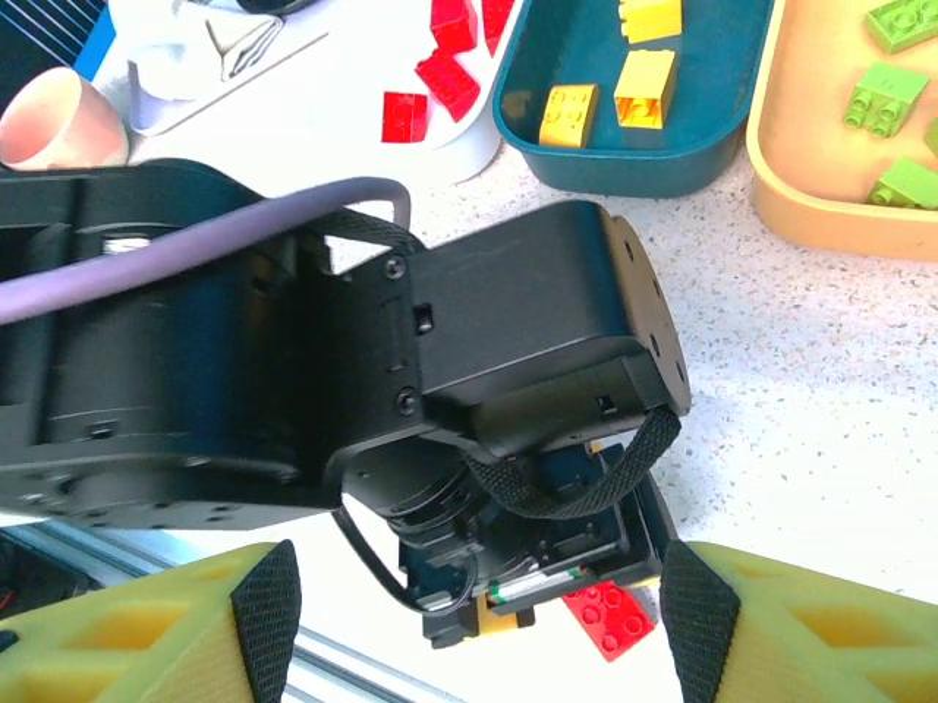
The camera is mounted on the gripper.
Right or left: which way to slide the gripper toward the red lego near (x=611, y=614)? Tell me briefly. Right, judging by the image.
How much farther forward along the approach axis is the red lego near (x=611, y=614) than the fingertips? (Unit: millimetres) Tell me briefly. Around 144 millimeters forward.
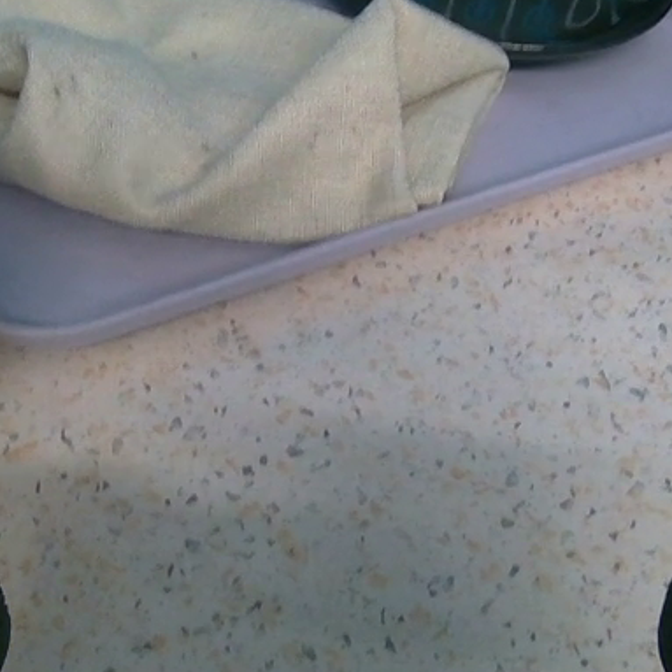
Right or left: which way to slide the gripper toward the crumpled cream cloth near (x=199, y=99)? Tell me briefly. Left, judging by the image.
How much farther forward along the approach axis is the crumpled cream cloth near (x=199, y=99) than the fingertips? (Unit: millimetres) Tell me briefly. Around 144 millimeters forward.
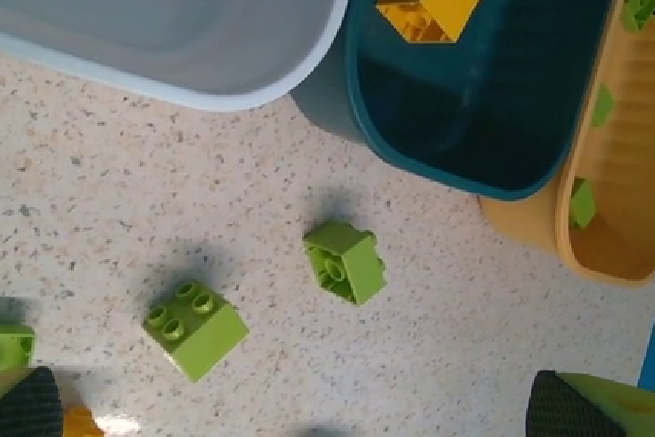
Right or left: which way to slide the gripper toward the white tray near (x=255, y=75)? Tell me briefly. Left, judging by the image.
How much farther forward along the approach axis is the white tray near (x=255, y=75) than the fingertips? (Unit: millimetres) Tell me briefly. Around 133 millimeters forward.
